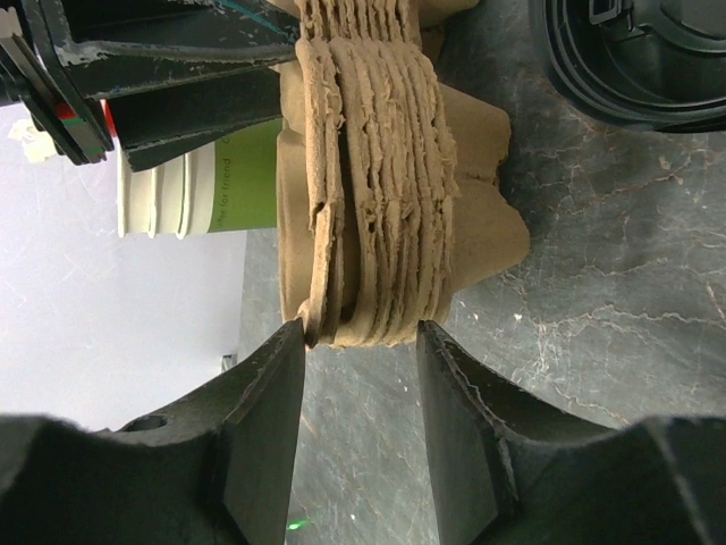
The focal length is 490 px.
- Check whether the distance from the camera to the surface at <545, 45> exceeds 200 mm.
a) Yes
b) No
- b
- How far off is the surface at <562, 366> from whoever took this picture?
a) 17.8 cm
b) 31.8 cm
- a
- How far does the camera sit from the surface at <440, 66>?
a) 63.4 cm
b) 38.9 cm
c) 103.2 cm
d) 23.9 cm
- d
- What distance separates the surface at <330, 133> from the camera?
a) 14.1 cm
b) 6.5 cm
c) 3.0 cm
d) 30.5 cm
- a
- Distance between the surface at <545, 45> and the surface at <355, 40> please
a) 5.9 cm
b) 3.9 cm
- a
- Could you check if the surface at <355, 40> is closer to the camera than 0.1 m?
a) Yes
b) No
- b
